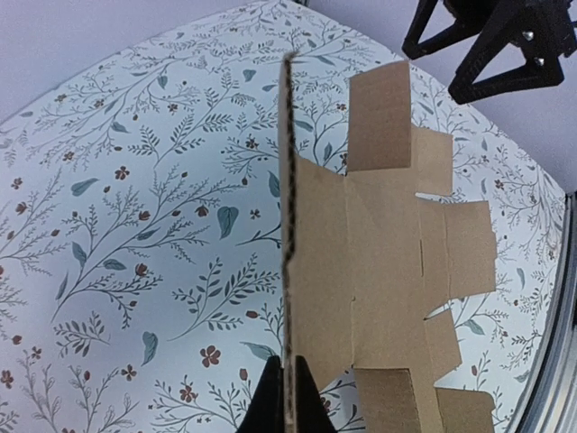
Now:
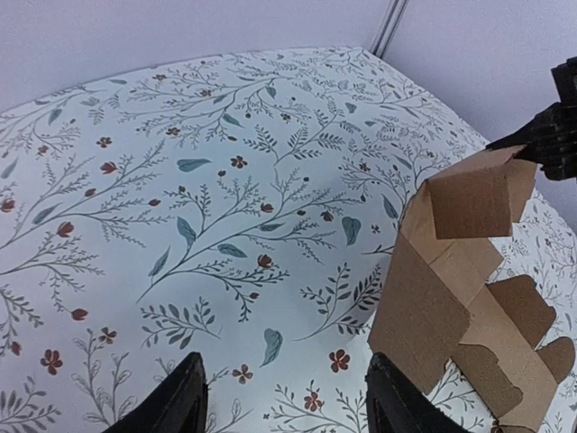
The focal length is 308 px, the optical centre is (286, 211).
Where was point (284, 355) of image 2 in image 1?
[160, 354]
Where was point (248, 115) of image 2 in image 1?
[135, 117]
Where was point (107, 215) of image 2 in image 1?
[24, 252]
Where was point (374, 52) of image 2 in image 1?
[295, 0]
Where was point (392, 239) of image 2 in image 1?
[275, 221]
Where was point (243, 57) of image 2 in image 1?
[141, 47]
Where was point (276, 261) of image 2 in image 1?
[151, 267]
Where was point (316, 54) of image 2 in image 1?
[222, 19]
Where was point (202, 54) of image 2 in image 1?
[100, 58]
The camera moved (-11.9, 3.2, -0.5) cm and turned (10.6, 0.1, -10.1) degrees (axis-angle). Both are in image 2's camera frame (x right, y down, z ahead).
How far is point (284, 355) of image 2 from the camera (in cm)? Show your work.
Match in image 1: (160, 354)
Lens distortion: too large to triangulate
Depth by eye: about 19.2 cm
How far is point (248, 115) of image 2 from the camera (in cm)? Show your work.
Match in image 1: (135, 117)
Lens distortion: too large to triangulate
Depth by eye: about 35.0 cm
